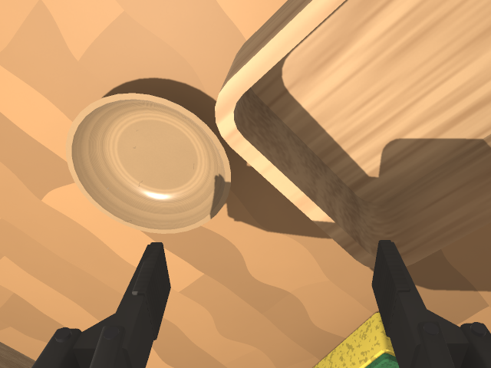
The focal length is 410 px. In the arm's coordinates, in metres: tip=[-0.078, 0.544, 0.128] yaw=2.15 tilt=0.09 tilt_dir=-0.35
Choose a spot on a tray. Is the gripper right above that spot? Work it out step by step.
Tray: at (416, 113)
Where the gripper would land: (279, 176)
Offset right in the picture ≈ 0.068 m
Offset up in the picture ≈ 0.042 m
Picture right, in the arm's axes = (cos(yaw), sin(yaw)) = (cos(2.15), sin(2.15)) = (-0.547, 0.837)
Picture up, in the arm's axes = (-sin(yaw), cos(yaw)) = (-0.837, -0.547)
Move = offset right × picture right + offset up × picture up = 0.068 × (-0.547, 0.837) + 0.042 × (-0.837, -0.547) = (-0.072, 0.034) m
Goal = tip + move = (-0.078, 0.544) + (-0.072, 0.034) = (-0.150, 0.578) m
Length of the move = √((-0.072)² + 0.034²) = 0.080 m
Lined up (within 0.02 m)? 0.080 ≥ 0.02, so no
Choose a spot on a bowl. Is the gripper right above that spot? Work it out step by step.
Bowl: at (148, 163)
Where the gripper would land: (279, 176)
Offset right in the picture ≈ -0.072 m
Offset up in the picture ≈ 0.009 m
Picture right, in the arm's axes = (cos(yaw), sin(yaw)) = (cos(2.15), sin(2.15)) = (-0.547, 0.837)
Picture up, in the arm's axes = (-sin(yaw), cos(yaw)) = (-0.837, -0.547)
Move = offset right × picture right + offset up × picture up = -0.072 × (-0.547, 0.837) + 0.009 × (-0.837, -0.547) = (0.032, -0.065) m
Goal = tip + move = (-0.078, 0.544) + (0.032, -0.065) = (-0.046, 0.479) m
Length of the move = √(0.032² + (-0.065)²) = 0.072 m
Lined up (within 0.02 m)? 0.072 ≥ 0.02, so no
